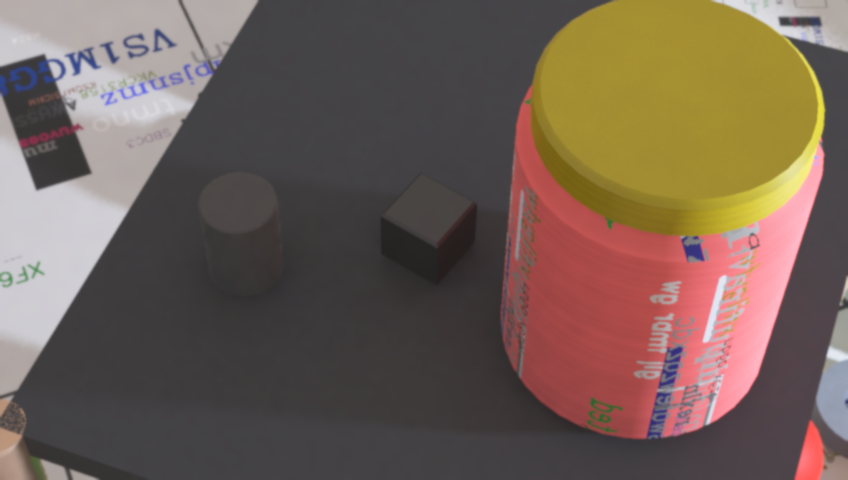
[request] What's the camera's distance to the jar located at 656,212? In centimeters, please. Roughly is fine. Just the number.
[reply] 41
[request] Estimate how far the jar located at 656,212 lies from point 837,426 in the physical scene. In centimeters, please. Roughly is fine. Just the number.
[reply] 63
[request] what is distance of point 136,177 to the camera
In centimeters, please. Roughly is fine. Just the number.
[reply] 114
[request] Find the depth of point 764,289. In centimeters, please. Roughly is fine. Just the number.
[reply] 45
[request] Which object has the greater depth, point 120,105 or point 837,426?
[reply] point 120,105
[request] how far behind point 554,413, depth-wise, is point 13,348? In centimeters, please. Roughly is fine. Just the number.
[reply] 54
